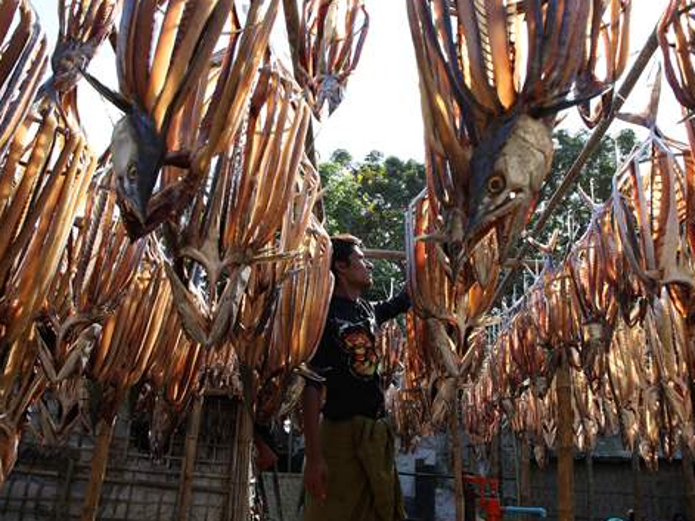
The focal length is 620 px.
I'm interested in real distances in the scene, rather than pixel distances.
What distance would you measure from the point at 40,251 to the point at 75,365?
807mm

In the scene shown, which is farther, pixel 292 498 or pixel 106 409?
pixel 292 498

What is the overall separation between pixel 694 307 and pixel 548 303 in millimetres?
1800

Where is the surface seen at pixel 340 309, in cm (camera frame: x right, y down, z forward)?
(-3, 21, 273)

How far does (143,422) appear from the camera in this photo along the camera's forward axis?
534 centimetres

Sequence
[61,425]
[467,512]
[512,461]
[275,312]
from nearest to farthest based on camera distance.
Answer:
[275,312]
[61,425]
[467,512]
[512,461]

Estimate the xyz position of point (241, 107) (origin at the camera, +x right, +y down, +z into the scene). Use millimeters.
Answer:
(-219, -317, 1296)

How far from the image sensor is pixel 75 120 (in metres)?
1.90

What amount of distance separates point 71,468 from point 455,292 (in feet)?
22.2

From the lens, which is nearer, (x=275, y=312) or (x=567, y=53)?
(x=567, y=53)

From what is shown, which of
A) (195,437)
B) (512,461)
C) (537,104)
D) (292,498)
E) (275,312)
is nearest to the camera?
(537,104)

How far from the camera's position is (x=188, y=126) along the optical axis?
4.14ft

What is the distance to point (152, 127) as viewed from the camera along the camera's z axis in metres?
1.11

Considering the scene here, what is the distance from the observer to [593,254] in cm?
308

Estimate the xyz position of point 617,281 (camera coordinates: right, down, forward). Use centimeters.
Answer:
(118, 9, 269)

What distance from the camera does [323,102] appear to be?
8.40 ft

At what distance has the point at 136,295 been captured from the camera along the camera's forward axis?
2620 millimetres

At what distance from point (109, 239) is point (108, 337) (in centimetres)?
40

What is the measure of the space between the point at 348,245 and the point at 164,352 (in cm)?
95

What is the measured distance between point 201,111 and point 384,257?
9.32 feet

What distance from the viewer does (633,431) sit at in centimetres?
636

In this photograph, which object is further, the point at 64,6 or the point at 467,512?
the point at 467,512

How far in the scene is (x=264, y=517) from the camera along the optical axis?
6.54 metres
